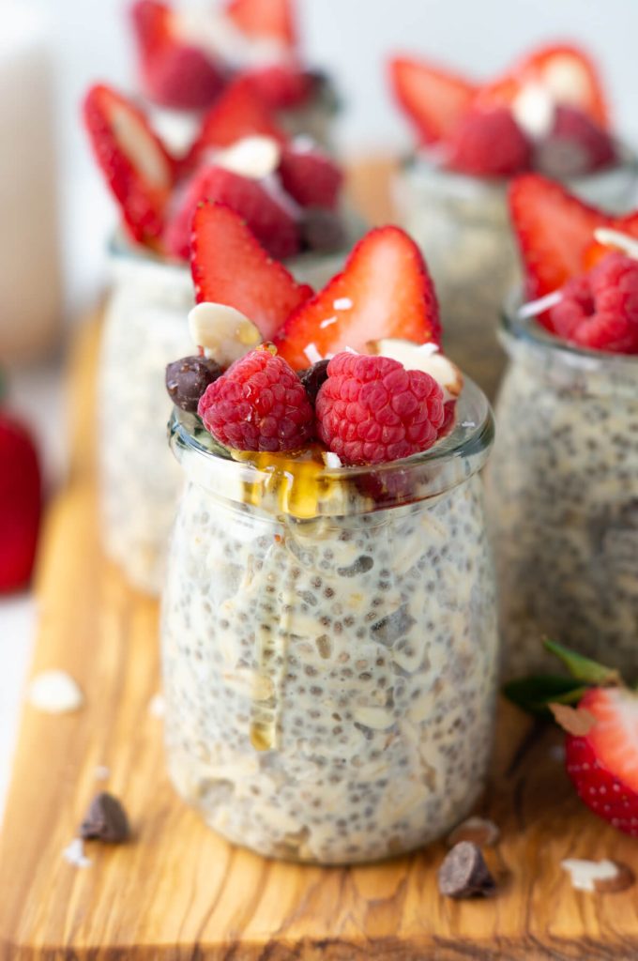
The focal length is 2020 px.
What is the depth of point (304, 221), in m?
0.473
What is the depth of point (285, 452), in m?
0.375
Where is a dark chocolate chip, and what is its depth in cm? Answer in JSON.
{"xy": [465, 873], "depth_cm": 39.5}
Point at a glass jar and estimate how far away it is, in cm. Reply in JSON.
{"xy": [331, 644], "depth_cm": 38.2}
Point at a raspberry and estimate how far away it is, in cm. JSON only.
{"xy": [376, 409], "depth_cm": 36.5}
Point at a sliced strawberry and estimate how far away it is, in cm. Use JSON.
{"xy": [365, 302], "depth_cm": 40.4}
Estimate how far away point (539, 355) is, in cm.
42.5
